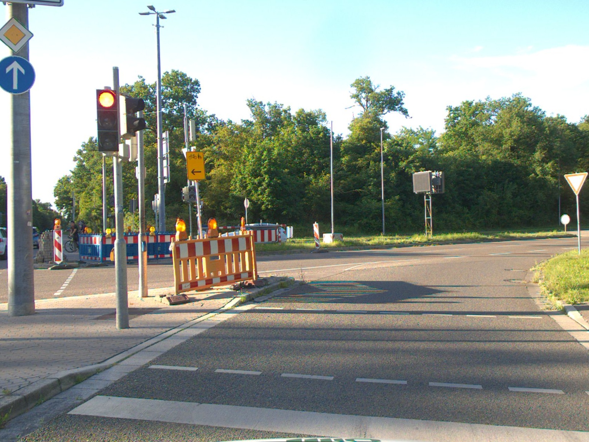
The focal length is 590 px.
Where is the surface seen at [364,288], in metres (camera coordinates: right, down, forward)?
(1.51, 1.39, 12.85)

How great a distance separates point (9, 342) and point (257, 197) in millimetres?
47821

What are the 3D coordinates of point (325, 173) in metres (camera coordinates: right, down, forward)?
(3.52, -5.10, 67.28)

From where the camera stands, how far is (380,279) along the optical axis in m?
14.8

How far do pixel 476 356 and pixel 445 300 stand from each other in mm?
4559

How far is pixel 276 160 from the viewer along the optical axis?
56.7m

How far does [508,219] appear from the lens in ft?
232

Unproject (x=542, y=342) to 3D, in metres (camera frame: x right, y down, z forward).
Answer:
(3.11, 1.45, 7.42)

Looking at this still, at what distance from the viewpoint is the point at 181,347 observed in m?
7.03

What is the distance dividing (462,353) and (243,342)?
2.63 m

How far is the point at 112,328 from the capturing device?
27.0ft

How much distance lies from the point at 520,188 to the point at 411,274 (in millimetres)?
62810

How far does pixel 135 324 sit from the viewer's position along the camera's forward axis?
8535 mm

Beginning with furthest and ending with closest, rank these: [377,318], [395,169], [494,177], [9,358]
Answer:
[494,177] > [395,169] > [377,318] > [9,358]

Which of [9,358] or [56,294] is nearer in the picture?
[9,358]

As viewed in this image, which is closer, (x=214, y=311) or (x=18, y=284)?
(x=214, y=311)

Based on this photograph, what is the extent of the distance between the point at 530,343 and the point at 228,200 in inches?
2080

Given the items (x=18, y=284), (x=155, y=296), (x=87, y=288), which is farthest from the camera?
(x=18, y=284)

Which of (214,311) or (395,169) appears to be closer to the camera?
(214,311)

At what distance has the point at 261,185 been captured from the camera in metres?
56.4

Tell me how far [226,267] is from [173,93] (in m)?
61.5

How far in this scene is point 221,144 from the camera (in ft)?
202

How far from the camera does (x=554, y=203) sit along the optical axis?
75805mm
